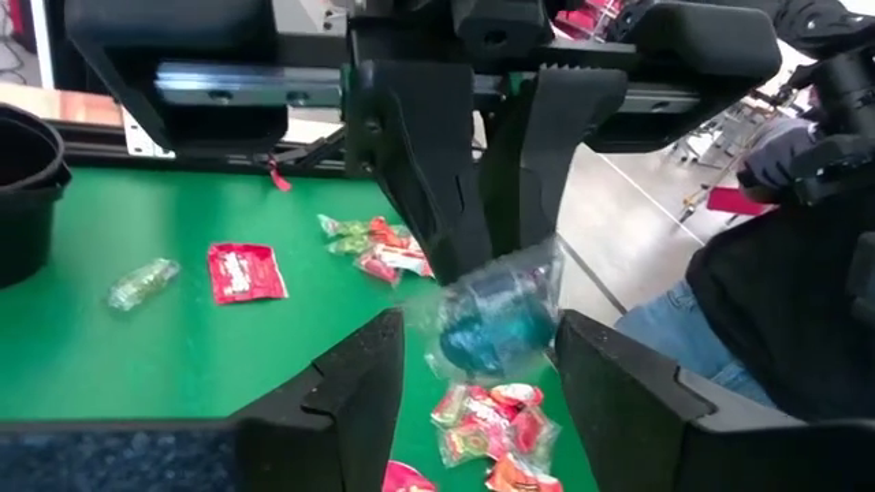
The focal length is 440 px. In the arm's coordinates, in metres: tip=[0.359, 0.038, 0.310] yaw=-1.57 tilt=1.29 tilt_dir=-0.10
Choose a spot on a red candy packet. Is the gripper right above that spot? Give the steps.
Red candy packet: at (244, 271)
Spot straight below the gripper: (482, 327)
Gap right in the image ~ -0.138 m
Gap up in the image ~ 0.302 m
Image right, in the arm's axes = (cos(yaw), sin(yaw)) = (cos(-1.57), sin(-1.57)) = (0.001, -1.000)
Image up, in the arm's axes = (-sin(yaw), cos(yaw)) = (1.000, 0.001)
Move = gap right * image right + gap up * image up = -0.138 * (0.001, -1.000) + 0.302 * (1.000, 0.001) = (0.302, 0.138) m
New position = tip + move = (0.359, 0.038) + (0.302, 0.138) = (0.661, 0.176) m
Distance to move = sqrt(0.302**2 + 0.138**2) = 0.332 m
Lined up (within 0.02 m)? 0.332 >= 0.02, so no
